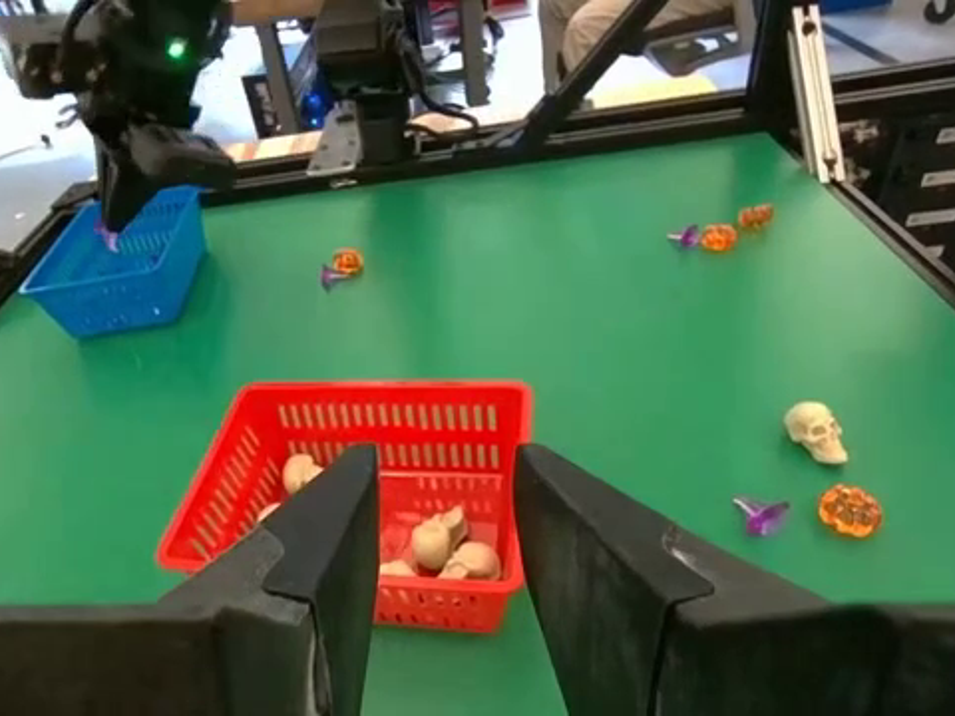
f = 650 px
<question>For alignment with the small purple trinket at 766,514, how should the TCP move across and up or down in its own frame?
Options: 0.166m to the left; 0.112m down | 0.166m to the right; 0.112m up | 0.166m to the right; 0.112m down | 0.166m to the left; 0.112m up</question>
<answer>0.166m to the right; 0.112m down</answer>
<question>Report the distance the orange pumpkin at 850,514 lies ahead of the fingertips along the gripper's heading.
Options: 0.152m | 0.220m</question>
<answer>0.152m</answer>
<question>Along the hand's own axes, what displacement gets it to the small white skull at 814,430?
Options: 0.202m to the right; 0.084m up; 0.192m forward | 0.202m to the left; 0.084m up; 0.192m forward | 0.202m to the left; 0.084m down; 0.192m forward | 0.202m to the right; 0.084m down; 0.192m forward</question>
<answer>0.202m to the right; 0.084m down; 0.192m forward</answer>
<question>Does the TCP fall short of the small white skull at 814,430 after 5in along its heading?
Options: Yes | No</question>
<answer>Yes</answer>
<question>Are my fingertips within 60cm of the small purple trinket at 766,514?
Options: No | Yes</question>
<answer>Yes</answer>
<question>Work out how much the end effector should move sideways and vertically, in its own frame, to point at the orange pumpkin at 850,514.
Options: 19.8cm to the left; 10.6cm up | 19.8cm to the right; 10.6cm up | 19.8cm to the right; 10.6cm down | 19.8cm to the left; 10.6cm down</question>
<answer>19.8cm to the right; 10.6cm down</answer>
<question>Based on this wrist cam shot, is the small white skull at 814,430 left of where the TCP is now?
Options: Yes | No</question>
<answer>No</answer>
